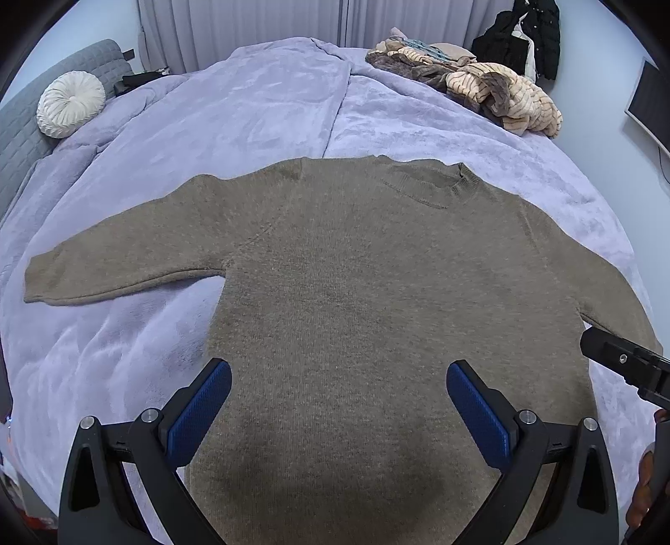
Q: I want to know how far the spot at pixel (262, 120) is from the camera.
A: About 38.7 centimetres.
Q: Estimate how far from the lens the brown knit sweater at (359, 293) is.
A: About 23.2 centimetres.
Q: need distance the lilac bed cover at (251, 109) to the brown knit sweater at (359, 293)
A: About 44.1 centimetres.
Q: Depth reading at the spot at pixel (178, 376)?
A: About 17.9 centimetres.
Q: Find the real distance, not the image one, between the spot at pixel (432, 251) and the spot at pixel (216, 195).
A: About 25.8 centimetres.
